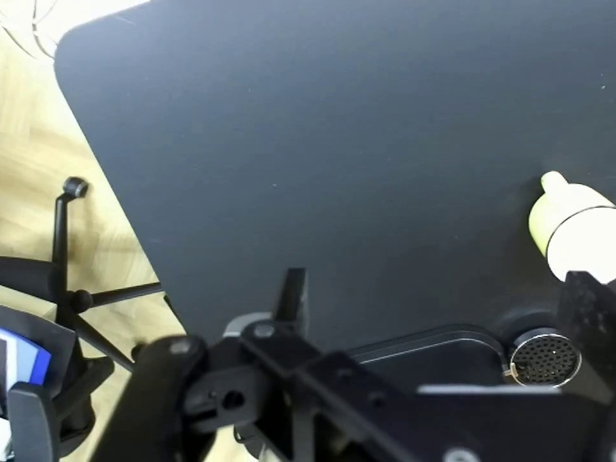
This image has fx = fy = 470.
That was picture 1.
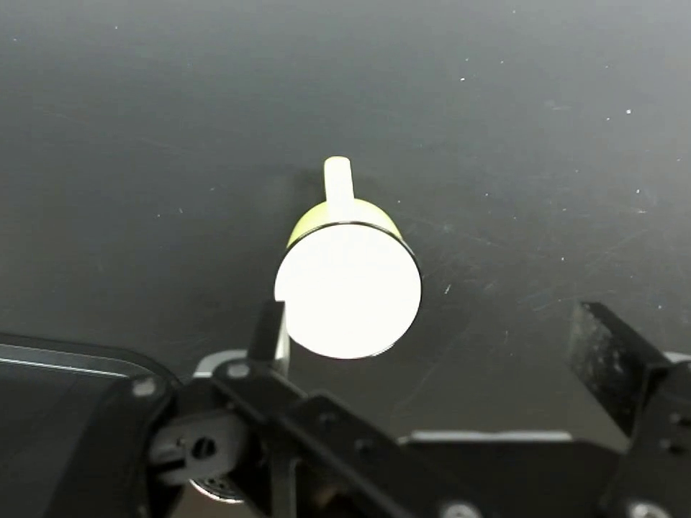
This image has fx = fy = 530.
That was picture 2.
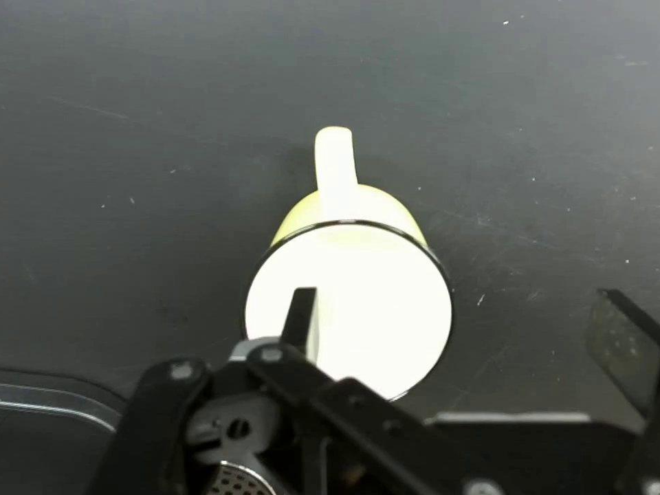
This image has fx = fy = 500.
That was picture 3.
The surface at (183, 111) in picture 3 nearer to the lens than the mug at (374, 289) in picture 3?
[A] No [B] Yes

A

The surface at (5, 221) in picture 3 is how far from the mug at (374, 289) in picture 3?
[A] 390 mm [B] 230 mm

B

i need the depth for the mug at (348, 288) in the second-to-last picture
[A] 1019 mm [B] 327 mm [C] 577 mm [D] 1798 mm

B

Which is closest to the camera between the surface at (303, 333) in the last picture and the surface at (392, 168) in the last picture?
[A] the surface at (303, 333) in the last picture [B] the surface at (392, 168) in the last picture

A

